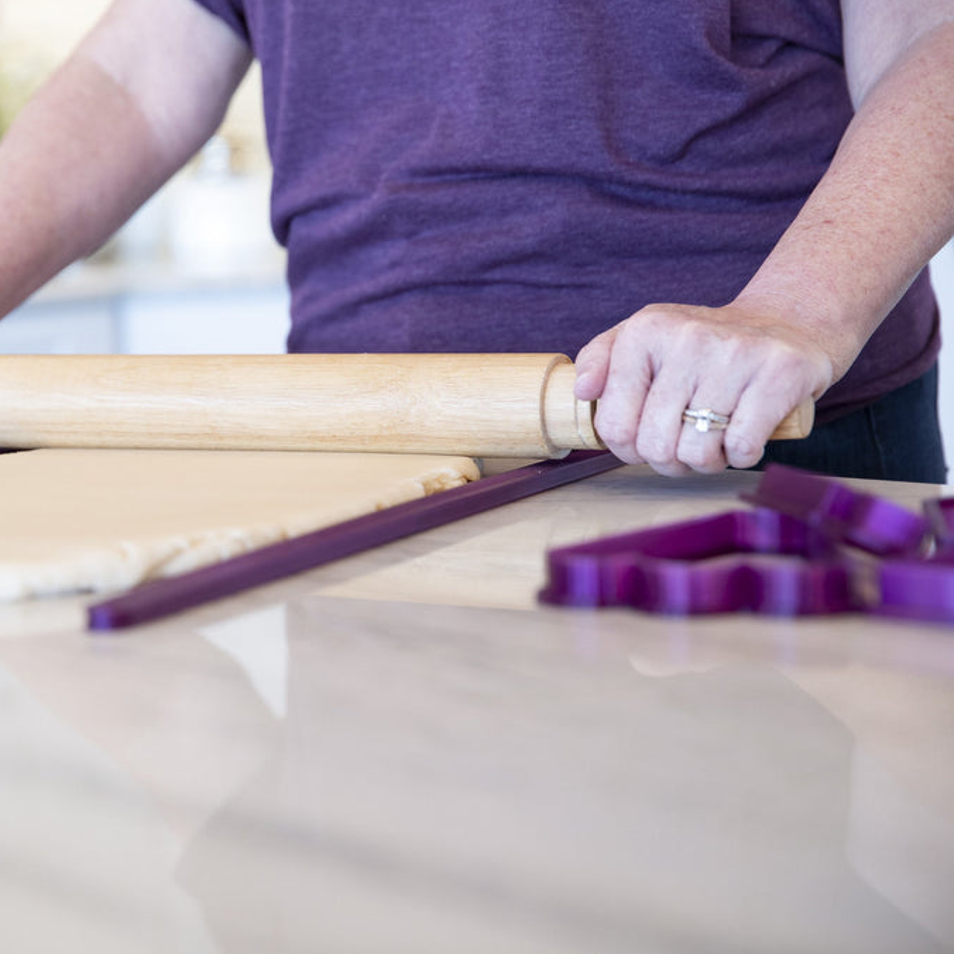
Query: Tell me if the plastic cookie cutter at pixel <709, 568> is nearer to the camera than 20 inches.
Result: No.
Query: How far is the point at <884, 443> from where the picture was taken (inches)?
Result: About 49.1 inches.
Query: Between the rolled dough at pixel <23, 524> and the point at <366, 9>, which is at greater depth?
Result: The point at <366, 9>.
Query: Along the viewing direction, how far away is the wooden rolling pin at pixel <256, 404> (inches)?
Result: About 41.5 inches.
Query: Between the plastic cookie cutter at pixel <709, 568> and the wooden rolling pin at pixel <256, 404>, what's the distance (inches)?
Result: About 12.1 inches.
